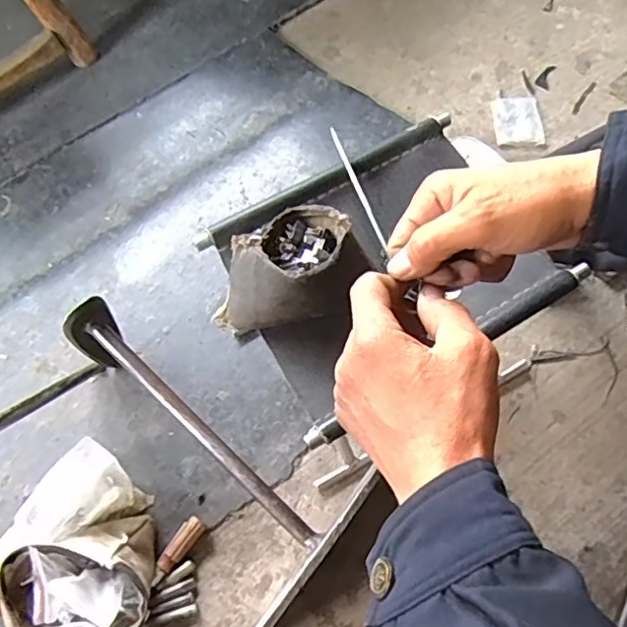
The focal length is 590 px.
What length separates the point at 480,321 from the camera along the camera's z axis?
53.7cm

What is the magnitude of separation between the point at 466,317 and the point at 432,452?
0.252 ft

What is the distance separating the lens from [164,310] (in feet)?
2.591

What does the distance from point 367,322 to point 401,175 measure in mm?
329

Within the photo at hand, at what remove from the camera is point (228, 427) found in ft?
2.343

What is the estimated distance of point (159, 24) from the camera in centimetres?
100.1

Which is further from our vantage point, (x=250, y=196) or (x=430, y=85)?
(x=430, y=85)

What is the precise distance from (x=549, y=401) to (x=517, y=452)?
8.0 centimetres

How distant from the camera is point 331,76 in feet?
3.200

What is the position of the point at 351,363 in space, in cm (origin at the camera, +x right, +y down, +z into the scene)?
(2.1, 2.7, 32.4)

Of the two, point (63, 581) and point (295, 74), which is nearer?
point (63, 581)

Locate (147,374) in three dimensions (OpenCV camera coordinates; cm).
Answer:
(-18.0, 6.6, 64.4)

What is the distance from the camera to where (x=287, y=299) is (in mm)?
493

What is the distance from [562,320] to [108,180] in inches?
26.42

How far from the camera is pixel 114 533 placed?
62.0 cm

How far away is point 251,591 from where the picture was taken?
2.101ft

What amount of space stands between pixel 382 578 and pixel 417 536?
1.12 inches

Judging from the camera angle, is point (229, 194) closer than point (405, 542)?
No

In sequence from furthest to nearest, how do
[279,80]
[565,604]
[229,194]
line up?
[279,80] → [229,194] → [565,604]

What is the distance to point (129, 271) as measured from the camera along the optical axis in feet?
2.656

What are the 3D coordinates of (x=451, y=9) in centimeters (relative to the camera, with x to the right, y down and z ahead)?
(24.0, -53.1, 103.7)

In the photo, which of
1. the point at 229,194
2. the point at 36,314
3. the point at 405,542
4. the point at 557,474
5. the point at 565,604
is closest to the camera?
the point at 565,604

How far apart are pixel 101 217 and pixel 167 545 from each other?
46.5 cm
